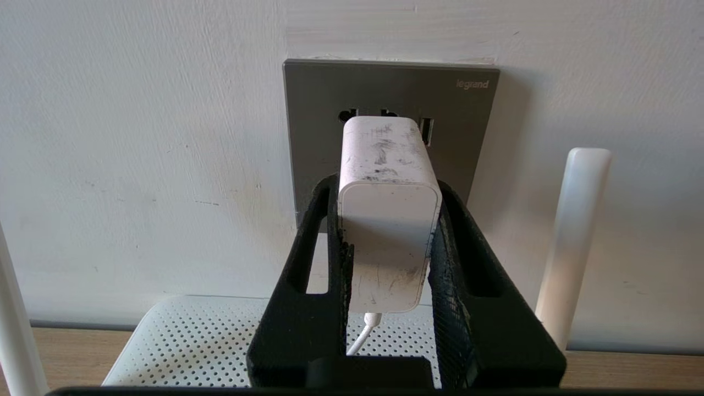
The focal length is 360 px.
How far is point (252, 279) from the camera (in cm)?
23.6
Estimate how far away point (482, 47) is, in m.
0.156
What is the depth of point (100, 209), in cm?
21.1
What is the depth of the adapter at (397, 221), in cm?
11.0
